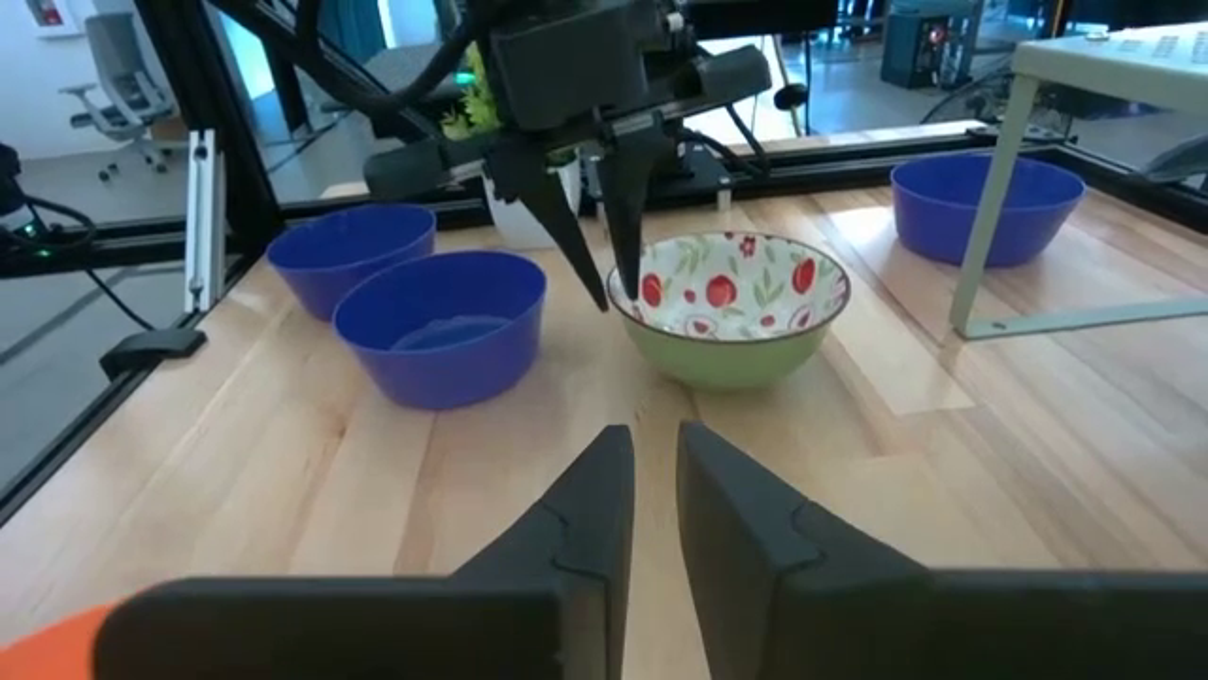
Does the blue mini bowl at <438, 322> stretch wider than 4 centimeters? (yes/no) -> Yes.
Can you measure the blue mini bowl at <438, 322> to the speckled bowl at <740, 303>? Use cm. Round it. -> approx 19 centimeters
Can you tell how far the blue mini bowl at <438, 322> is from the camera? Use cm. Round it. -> Roughly 40 centimeters.
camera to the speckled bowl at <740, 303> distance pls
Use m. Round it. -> It's 0.36 meters away.
